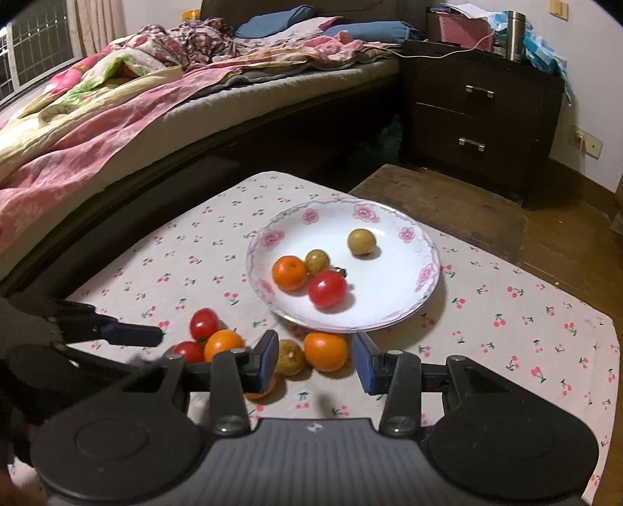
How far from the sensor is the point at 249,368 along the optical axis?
10.1cm

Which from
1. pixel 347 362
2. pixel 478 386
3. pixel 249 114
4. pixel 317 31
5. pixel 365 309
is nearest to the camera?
pixel 478 386

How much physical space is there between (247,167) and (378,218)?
0.285m

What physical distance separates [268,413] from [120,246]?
1.025 ft

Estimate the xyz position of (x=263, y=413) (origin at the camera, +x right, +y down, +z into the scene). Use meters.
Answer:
(-0.038, 0.108, 0.199)

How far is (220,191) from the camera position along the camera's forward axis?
0.458 metres

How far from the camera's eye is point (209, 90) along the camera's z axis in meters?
0.382

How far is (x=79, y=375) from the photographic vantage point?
10.6cm

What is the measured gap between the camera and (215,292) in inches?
11.26

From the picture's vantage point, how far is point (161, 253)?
0.331 metres

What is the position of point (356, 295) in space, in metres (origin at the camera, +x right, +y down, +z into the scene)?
(0.040, 0.022, 0.269)

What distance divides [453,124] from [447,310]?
848 millimetres

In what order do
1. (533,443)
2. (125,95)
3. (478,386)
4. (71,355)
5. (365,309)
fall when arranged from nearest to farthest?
(533,443) → (478,386) → (71,355) → (365,309) → (125,95)

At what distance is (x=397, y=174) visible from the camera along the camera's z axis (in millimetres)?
472

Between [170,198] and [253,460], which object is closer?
[253,460]

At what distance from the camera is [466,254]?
0.974 ft

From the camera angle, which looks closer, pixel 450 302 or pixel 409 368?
pixel 409 368

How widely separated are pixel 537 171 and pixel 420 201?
692mm

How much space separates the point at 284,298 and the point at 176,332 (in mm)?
111

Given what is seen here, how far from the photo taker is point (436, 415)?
7.31 inches

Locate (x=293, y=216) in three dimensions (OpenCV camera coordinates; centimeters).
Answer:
(-2.4, -6.3, 32.6)

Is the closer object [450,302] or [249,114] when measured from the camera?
[450,302]

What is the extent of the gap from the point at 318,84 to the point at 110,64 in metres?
0.444
